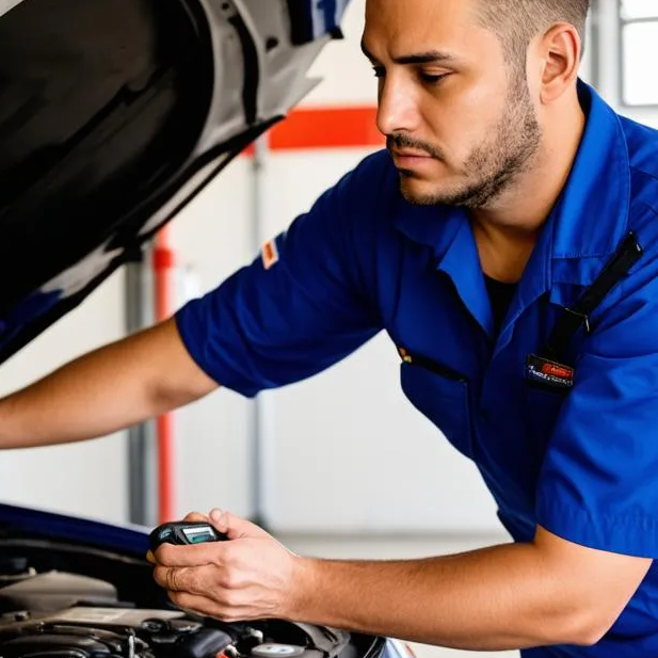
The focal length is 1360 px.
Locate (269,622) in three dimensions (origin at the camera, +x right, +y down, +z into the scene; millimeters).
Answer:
(-83, 411, 1885)

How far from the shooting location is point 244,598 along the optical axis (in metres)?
1.48

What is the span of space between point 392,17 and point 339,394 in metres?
5.07

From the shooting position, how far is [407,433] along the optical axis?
6507 mm

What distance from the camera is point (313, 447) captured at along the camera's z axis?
658 cm

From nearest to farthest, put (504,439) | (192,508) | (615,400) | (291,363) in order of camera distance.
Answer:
(615,400)
(504,439)
(291,363)
(192,508)

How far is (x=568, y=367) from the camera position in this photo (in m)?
1.57

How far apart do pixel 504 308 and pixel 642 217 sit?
23 centimetres

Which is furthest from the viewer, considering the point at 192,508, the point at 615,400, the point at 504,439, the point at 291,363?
the point at 192,508

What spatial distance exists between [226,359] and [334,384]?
4536mm

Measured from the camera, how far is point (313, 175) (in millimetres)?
6537

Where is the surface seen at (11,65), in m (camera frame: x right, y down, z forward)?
(-0.48, -0.39, 2.03)

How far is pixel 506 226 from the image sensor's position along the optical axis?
1.70 meters

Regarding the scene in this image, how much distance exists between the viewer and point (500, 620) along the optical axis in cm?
146

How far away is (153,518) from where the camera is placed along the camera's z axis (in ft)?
17.4

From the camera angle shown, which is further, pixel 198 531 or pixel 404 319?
pixel 404 319

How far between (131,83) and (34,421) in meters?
0.55

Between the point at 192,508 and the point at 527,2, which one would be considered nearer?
the point at 527,2

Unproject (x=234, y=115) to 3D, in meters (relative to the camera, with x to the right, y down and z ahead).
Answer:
(-0.16, -0.35, 2.24)

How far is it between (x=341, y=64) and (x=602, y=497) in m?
5.36

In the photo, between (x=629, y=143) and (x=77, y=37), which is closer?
(x=629, y=143)

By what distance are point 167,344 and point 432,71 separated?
2.32 feet

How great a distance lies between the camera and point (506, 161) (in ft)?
5.12
